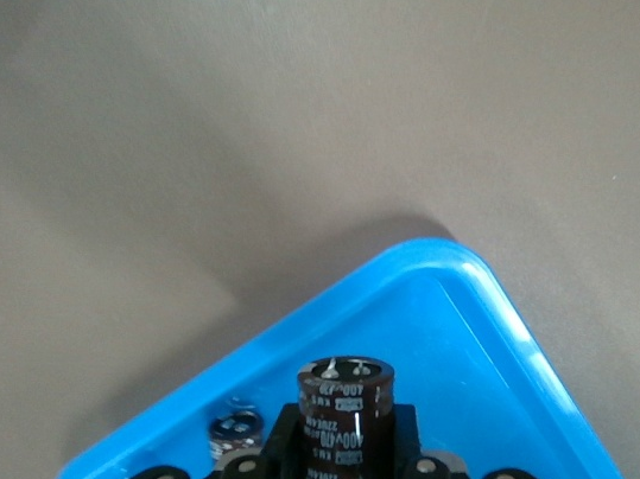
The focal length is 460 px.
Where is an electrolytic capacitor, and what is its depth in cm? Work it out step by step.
Pixel: (346, 439)
Opposite edges: (304, 445), (393, 443)
Apparent size = √((393 − 304)² + (445 − 443)²) = 89 px
Actual size ≈ 2.6 cm
Depth = focal length × actual size / apparent size = 460 × 2.6 / 89 = 13.4 cm
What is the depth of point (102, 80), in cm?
21.8
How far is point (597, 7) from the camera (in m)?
0.215
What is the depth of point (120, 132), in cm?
22.3
